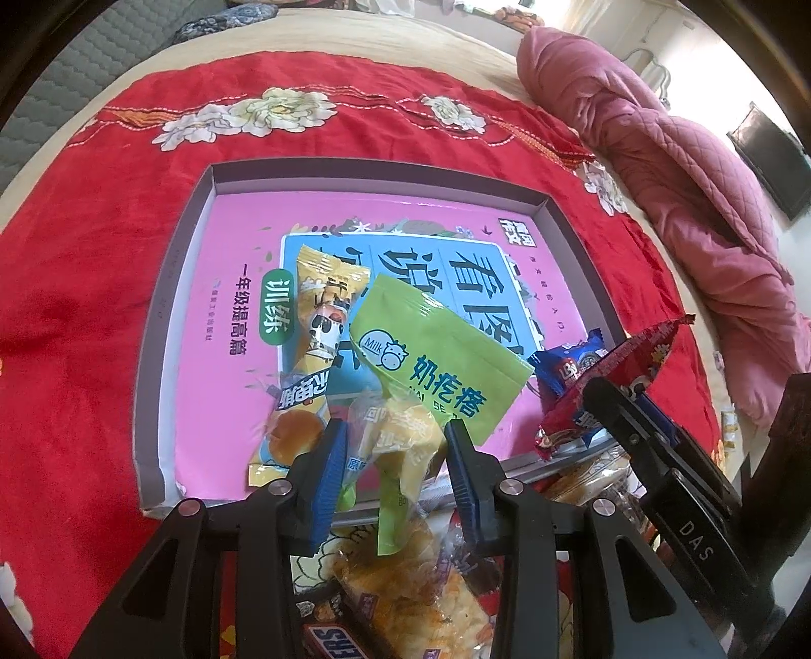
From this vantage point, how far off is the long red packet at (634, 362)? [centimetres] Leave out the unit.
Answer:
12
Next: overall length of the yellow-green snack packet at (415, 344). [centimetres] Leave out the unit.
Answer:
7
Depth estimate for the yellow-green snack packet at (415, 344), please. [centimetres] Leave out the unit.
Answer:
12
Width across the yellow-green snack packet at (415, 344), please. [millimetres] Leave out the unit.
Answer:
34
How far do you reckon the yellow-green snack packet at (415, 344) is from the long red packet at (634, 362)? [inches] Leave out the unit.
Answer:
4
